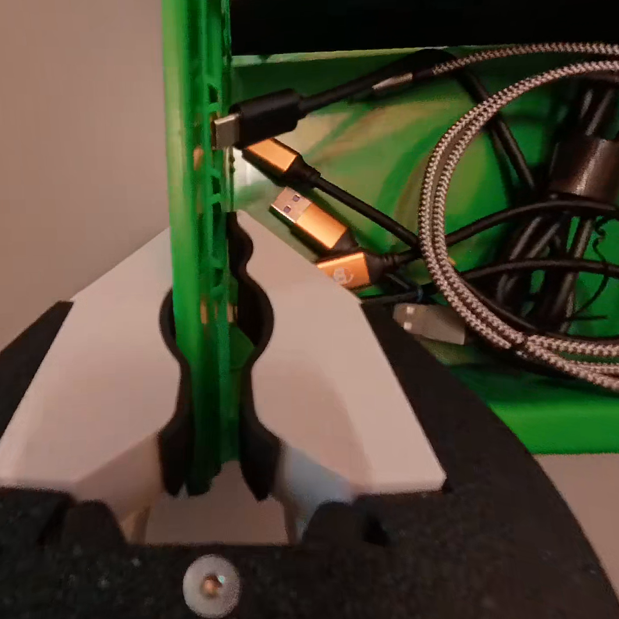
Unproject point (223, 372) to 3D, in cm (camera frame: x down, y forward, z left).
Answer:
(1.6, 12.2, 2.3)

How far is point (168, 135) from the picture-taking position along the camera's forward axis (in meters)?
0.09

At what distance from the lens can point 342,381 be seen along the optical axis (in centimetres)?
8.4

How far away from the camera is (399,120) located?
193 millimetres

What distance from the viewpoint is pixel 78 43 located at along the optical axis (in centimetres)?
17.0

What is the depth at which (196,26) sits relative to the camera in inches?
3.92

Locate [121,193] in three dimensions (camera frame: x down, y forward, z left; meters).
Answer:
(-0.049, 0.179, 0.079)

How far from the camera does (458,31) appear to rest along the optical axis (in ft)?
0.59

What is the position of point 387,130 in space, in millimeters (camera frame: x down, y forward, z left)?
(-74, 192, -29)

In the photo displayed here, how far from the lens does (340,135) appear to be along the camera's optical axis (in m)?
0.19

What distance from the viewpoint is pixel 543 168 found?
0.668ft

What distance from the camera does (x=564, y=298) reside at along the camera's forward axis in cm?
18.8
